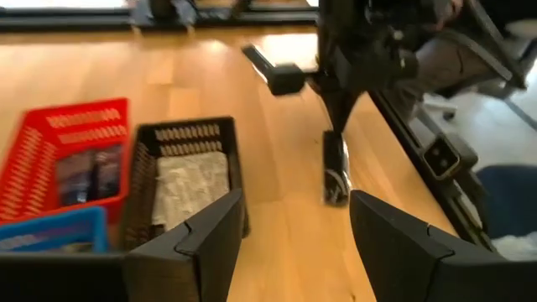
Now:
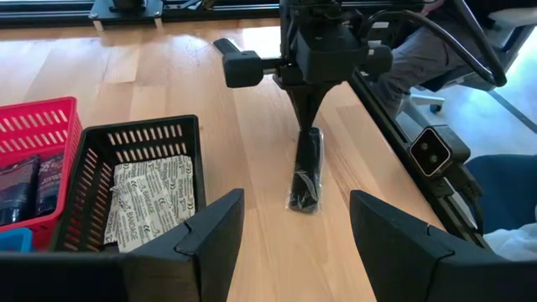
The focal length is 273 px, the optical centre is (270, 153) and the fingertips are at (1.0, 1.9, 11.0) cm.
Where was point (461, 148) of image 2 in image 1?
[469, 154]
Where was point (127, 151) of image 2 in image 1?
[170, 146]
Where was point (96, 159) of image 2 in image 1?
[147, 153]
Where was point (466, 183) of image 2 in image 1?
[473, 187]
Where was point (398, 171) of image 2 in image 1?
[411, 173]
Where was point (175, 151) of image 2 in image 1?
[211, 148]
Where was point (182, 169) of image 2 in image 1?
[218, 164]
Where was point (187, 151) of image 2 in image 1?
[222, 148]
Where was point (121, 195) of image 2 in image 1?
[165, 184]
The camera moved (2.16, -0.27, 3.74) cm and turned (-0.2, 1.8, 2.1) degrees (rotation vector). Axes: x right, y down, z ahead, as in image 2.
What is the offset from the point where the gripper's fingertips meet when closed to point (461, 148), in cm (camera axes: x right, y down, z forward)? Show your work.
In image 1: (469, 154)
Lens distortion: small
Corrected for the turn = (469, 154) rotated by (0.2, -1.8, -2.1) degrees = (456, 146)
Parallax in x = 456 - 461 = -5 px, too small to triangulate
Depth ≈ 28.0 cm
Right of the camera ≈ 19.9 cm
Down from the camera ≈ -0.5 cm
Offset = (right, down, depth) - fingertips = (19.9, -0.5, 28.0) - (1.0, 1.9, 11.0) = (18.9, -2.4, 17.0) cm
Between the fingers? no
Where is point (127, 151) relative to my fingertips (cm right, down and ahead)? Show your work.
In image 1: (170, 146)
Lens distortion: small
Corrected for the turn = (170, 146) rotated by (0.2, -1.8, -2.1) degrees = (160, 149)
Parallax in x = 160 - 127 = 33 px
Pixels from centre = 160 - 270 = -110 px
Depth = (focal length * move right - pixels from centre * move ahead) / parallax = (273 * 2.16 - (-110) * 3.74) / 33 = (589.68 - (-411.4)) / 33 = 1001.08 / 33 = 30.3 cm
Right of the camera ≈ -16.0 cm
Down from the camera ≈ -0.3 cm
Offset = (right, down, depth) - fingertips = (-16.0, -0.3, 30.3) - (1.0, 1.9, 11.0) = (-17.0, -2.2, 19.3) cm
Between the fingers? no
